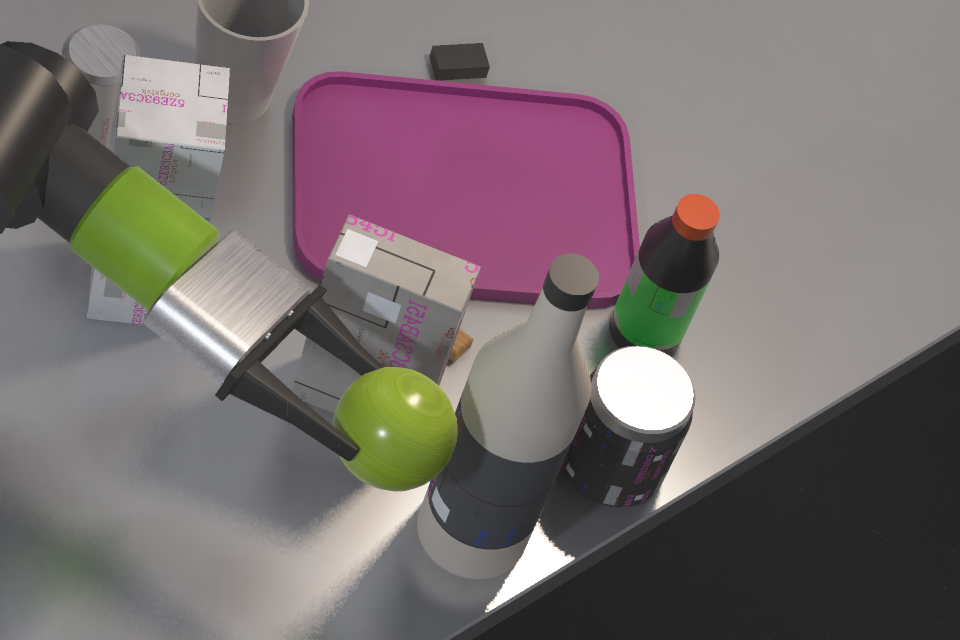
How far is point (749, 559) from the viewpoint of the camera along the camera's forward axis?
108.42 inches

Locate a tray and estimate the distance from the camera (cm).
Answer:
(467, 176), 206.9 cm

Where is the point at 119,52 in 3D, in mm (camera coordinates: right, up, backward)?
(-243, 180, -1899)

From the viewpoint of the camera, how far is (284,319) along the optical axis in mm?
1731

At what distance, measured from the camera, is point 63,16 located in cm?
208.0

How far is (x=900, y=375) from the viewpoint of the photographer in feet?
6.826

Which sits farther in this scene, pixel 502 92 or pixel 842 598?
pixel 842 598

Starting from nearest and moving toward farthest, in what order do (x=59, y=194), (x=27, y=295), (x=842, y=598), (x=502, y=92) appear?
(x=59, y=194) → (x=27, y=295) → (x=502, y=92) → (x=842, y=598)

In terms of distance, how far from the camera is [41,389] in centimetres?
189.5

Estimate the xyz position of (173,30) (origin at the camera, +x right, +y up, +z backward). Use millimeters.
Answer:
(-228, 215, -2094)

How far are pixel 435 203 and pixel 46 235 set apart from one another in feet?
0.929

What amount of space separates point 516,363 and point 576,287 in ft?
0.267

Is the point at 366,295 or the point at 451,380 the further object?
the point at 451,380

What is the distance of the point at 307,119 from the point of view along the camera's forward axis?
6.786 feet

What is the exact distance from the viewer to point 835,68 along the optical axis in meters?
2.208

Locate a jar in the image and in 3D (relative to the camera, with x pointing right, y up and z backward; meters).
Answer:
(630, 427), at (0.099, -0.071, -1.856)

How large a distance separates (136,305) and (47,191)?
0.757 feet

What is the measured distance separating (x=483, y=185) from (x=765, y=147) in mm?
232

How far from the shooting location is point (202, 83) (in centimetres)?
180.8
